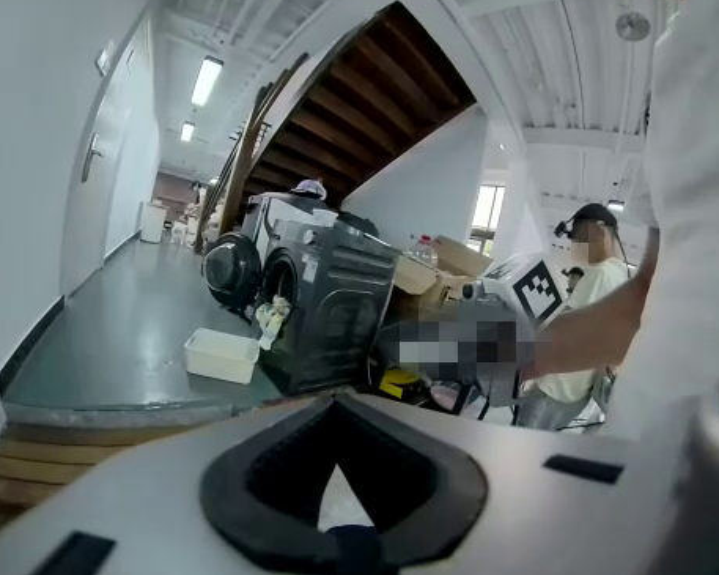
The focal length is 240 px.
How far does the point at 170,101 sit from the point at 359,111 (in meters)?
3.622

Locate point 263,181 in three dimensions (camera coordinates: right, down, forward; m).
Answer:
(-1.125, -1.260, 2.508)

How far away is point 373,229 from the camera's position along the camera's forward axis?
235.4 centimetres

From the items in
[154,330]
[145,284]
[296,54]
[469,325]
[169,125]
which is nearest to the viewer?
[469,325]

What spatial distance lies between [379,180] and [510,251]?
1692 mm

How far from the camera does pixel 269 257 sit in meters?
1.304

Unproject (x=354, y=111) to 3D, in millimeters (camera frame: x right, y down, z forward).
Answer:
(-8, -1636, 1880)

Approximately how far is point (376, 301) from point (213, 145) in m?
5.345

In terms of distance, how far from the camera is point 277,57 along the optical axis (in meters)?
1.564

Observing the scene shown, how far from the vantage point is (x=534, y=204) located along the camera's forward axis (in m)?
3.184

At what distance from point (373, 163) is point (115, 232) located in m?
3.258

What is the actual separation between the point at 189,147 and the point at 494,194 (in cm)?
601.4

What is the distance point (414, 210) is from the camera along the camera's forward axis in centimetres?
233.7

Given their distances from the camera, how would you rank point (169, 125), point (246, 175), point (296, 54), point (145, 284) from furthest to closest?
point (169, 125) → point (246, 175) → point (145, 284) → point (296, 54)

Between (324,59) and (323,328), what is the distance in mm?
1951

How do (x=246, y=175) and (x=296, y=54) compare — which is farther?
(x=246, y=175)

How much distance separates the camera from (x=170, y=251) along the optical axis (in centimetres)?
339.3

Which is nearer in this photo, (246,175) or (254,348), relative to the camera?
(254,348)

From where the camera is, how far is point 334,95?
1.687 meters

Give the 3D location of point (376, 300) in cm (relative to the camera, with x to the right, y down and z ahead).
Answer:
(9.5, 6.9, 129.9)

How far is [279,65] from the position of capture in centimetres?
165.9

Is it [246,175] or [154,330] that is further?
[246,175]

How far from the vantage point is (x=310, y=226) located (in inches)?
39.99
